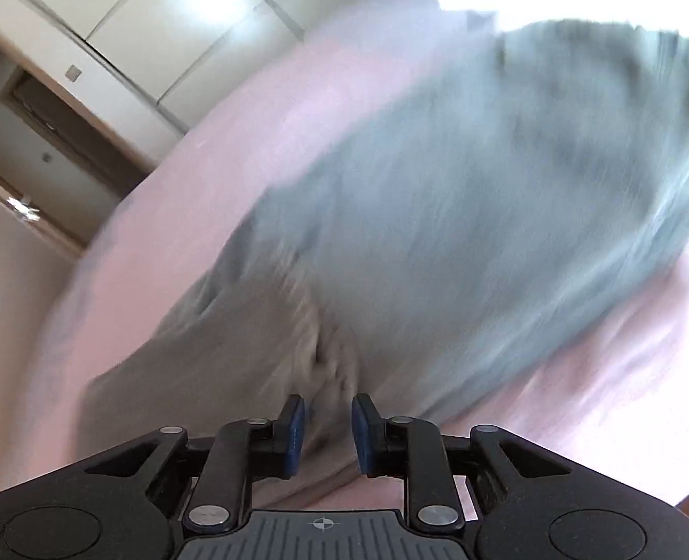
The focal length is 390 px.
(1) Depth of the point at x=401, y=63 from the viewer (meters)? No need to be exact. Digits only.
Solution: 0.5
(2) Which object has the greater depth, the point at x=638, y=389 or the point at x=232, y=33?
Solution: point at x=232, y=33
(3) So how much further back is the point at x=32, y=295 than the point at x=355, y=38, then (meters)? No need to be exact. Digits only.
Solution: 0.9
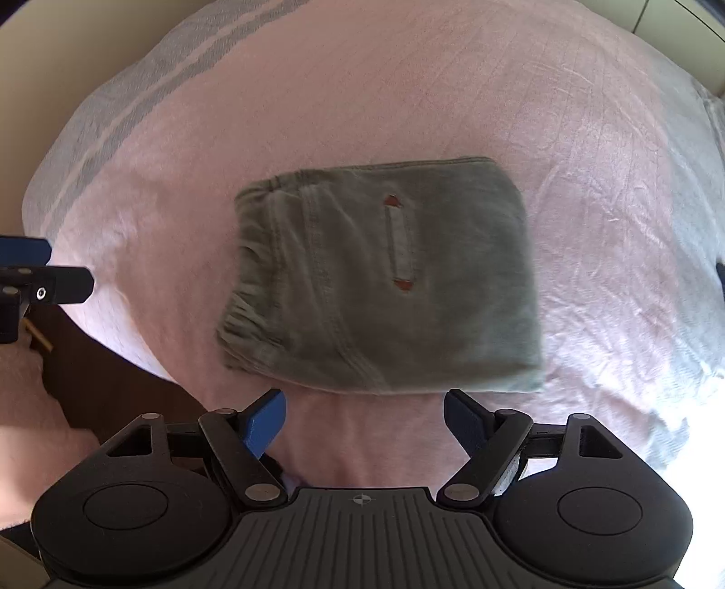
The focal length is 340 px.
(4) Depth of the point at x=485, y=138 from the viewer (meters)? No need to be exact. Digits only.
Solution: 0.4
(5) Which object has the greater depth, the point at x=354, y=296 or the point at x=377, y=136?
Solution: point at x=377, y=136
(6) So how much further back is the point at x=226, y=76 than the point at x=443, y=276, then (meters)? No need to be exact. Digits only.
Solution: 0.2
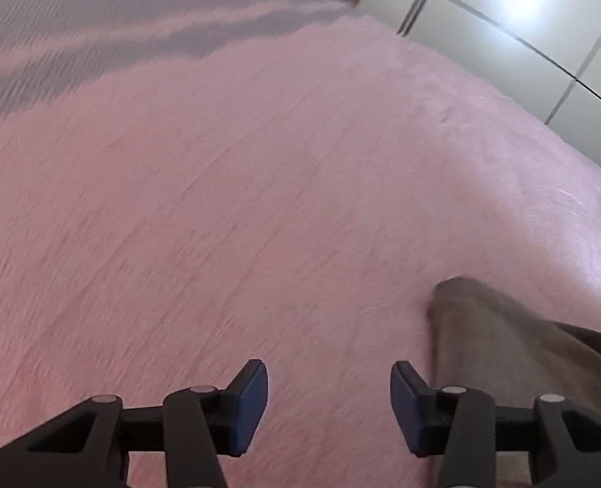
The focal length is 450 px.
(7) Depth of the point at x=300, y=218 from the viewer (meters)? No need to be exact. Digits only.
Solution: 0.3
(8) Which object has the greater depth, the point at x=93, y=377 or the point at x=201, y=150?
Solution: point at x=201, y=150
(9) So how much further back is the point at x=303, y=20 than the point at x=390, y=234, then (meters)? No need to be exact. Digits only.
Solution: 0.5
